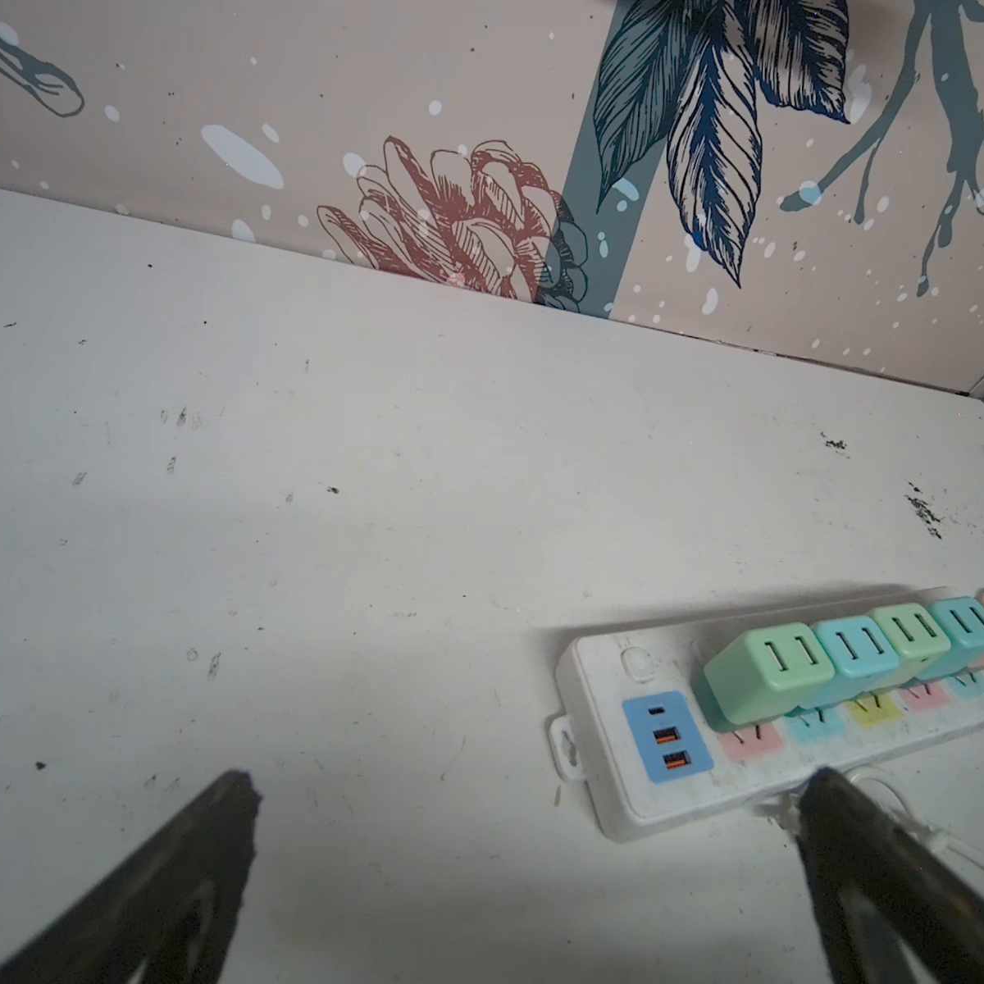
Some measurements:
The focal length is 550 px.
- From the wrist camera's view, if the gripper slides right, is it moving away from or toward the power strip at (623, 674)?
(A) away from (B) toward
- (B)
- Which direction, left or right, would a camera pan that heads toward the blue square socket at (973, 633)?
(A) right (B) left
- (A)
- Does nudging the blue socket block at (672, 749) on its right side, as the camera sees it, move it farther or closer, relative to the blue square socket?
(A) farther (B) closer
- (A)
